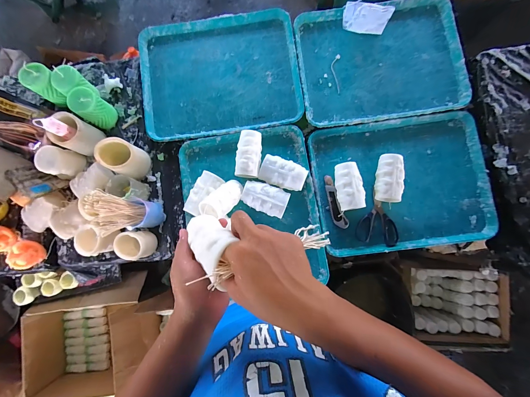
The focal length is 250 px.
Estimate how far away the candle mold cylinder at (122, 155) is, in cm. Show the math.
Edges: (96, 144), (149, 172)
Real span ≈ 15.3 cm
Span in the image = √((149 - 96)² + (172 - 144)²) = 60 px
Distance from the camera = focal length × real span / span in the image = 250 × 15.3 / 60 = 63.8 cm
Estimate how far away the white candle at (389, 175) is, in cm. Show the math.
Edges: (390, 153), (388, 202)
Real span ≈ 12.8 cm
Span in the image = √((390 - 388)² + (202 - 153)²) = 49 px
Distance from the camera = focal length × real span / span in the image = 250 × 12.8 / 49 = 65.3 cm
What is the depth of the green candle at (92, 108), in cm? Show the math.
Edges: (69, 92), (116, 124)
Real span ≈ 15.1 cm
Span in the image = √((116 - 69)² + (124 - 92)²) = 57 px
Distance from the camera = focal length × real span / span in the image = 250 × 15.1 / 57 = 66.2 cm
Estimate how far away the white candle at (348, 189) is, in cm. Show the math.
Edges: (345, 162), (354, 209)
Real span ≈ 12.5 cm
Span in the image = √((354 - 345)² + (209 - 162)²) = 48 px
Distance from the camera = focal length × real span / span in the image = 250 × 12.5 / 48 = 65.1 cm
